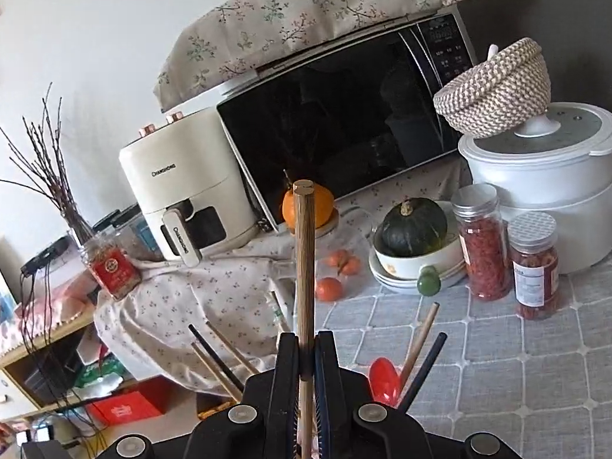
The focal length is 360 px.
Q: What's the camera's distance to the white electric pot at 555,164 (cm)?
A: About 31.7 cm
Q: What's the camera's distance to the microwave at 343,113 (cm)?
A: About 57.5 cm
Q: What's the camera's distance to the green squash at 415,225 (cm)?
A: About 49.5 cm
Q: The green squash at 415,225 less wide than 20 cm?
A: Yes
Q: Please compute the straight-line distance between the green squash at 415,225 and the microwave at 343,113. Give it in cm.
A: About 22.9 cm
